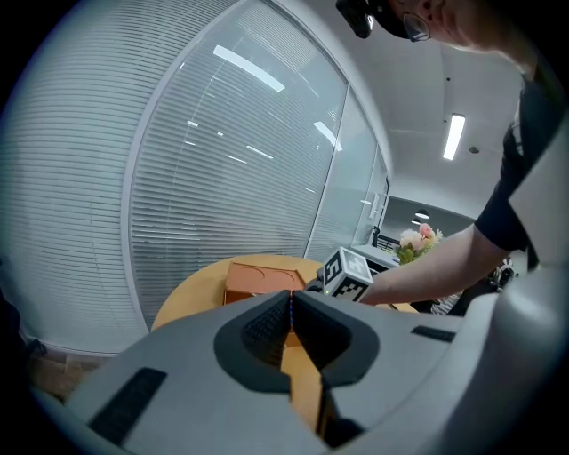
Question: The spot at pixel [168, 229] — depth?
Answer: Approximately 44.2cm.

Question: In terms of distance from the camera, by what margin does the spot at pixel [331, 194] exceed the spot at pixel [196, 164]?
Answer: Approximately 63.4cm.

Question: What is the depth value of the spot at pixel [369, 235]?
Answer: Approximately 250.4cm.

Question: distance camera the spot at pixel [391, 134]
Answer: Approximately 200.2cm.

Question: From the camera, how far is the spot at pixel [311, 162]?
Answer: Approximately 83.2cm.

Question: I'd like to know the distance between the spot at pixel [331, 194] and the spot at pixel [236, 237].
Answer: Approximately 82.8cm.

